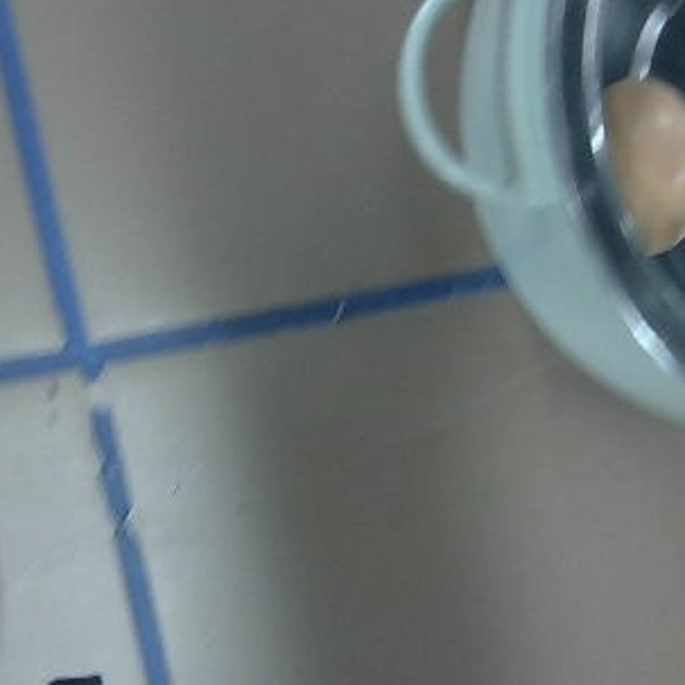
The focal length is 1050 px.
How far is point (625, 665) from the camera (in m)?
0.459
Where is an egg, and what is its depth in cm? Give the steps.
Position in the image: (652, 120)
Edge pixels: (637, 81), (684, 237)
Size in the image = sqrt((684 - 637)^2 + (237 - 81)^2) = 163 px
Real size: about 6.0 cm
Distance = focal length * real size / size in the image = 1050 * 6.0 / 163 = 38.7 cm
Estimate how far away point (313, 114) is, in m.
0.421
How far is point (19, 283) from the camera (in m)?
0.424
